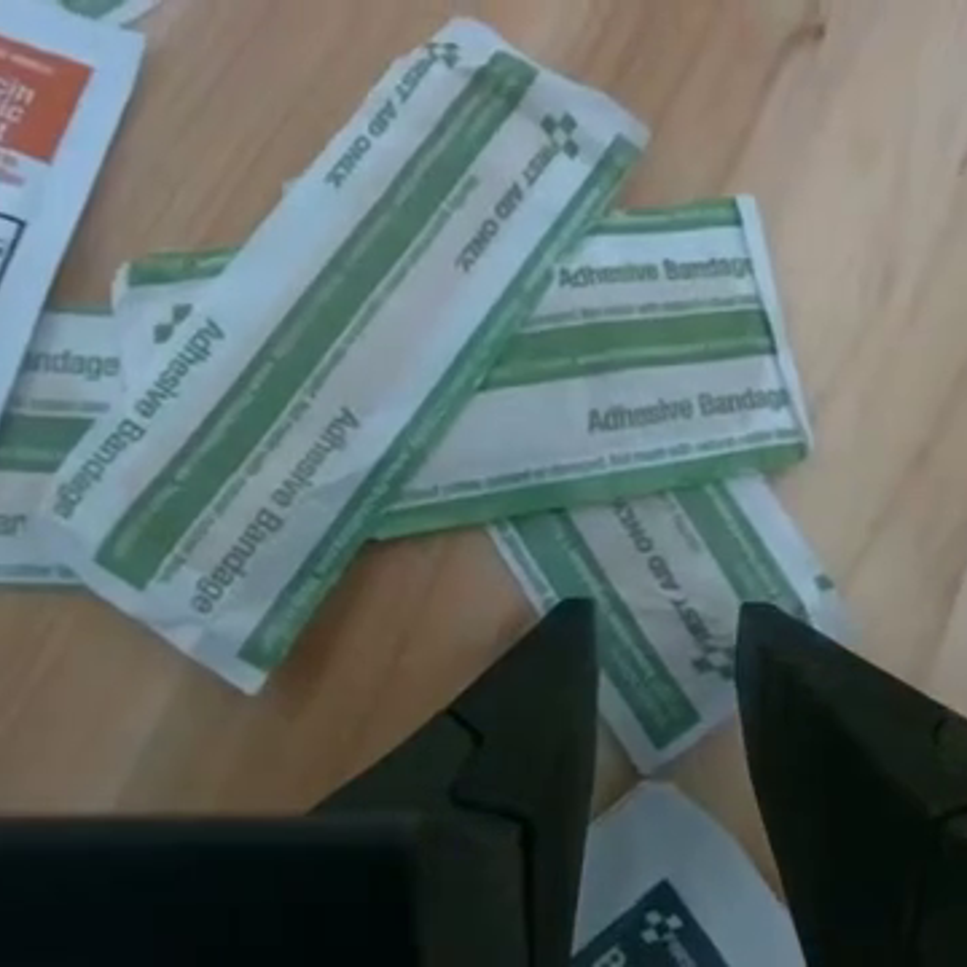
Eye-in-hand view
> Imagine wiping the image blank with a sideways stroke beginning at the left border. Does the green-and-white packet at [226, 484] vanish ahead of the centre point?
Yes.
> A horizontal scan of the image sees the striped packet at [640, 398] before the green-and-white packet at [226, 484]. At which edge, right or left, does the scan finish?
Left.
